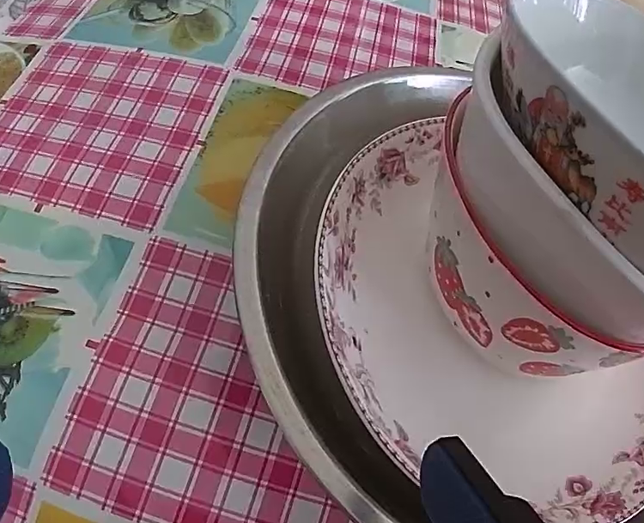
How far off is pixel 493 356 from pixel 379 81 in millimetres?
131

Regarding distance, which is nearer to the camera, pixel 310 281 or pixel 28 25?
pixel 310 281

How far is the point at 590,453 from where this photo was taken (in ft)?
0.59

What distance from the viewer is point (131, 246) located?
231mm

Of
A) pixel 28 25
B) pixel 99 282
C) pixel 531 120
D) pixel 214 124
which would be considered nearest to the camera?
pixel 531 120

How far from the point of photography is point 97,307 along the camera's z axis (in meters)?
0.21

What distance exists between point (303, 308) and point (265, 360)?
0.074 feet

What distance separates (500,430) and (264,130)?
0.626ft

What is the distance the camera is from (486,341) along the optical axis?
17.5cm

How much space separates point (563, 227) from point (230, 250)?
15.7 cm

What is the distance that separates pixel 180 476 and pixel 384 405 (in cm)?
8.1

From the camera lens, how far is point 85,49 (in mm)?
294

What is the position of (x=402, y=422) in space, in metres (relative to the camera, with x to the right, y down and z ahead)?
(0.029, 0.053, 0.172)

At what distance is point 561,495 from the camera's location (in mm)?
166

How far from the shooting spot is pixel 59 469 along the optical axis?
17.1cm

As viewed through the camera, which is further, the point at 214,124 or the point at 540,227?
the point at 214,124

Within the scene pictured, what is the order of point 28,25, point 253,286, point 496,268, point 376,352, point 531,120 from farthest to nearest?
point 28,25 → point 376,352 → point 253,286 → point 496,268 → point 531,120

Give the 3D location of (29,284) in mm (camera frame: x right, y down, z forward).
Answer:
(-130, 9, 211)

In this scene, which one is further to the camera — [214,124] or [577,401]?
[214,124]

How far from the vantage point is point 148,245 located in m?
0.23

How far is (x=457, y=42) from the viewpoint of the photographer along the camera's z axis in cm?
35.6

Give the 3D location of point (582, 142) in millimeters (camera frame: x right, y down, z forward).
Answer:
(58, -26, 103)

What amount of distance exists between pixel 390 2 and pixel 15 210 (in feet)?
1.00
